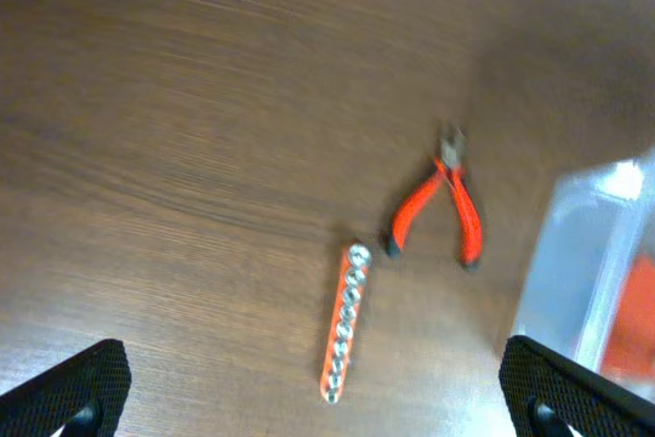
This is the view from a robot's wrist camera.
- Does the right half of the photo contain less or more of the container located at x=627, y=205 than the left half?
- More
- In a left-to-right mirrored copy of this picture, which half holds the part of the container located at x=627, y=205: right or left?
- Left
